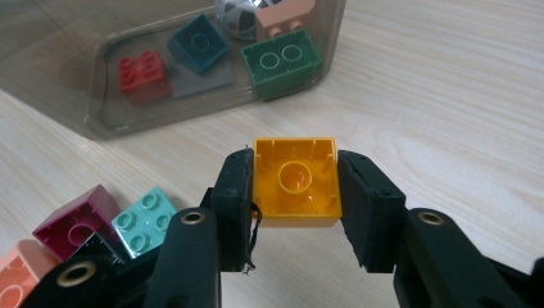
- What's the depth to the orange brick at pixel (297, 181) in cm?
- 10.7 centimeters
- Distance from the spot at pixel (245, 158) to the orange brick at pixel (297, 181) in cm?
- 2.4 centimeters
- Determine whether the spot at pixel (245, 158) is positioned farther from the camera than the desk at pixel (449, 96). Yes or no?
- no
